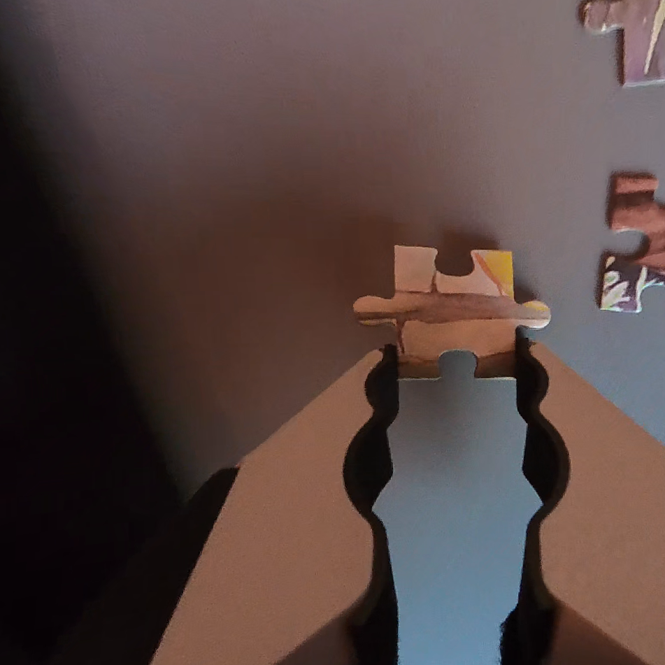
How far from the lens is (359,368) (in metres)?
0.12

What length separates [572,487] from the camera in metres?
0.08

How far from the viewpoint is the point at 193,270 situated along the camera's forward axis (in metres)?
0.18

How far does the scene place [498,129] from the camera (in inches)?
5.90

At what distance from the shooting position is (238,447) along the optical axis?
0.594 ft

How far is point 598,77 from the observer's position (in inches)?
5.52

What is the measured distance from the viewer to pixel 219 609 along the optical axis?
72mm

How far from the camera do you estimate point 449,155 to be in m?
0.15

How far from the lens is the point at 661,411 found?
0.434ft
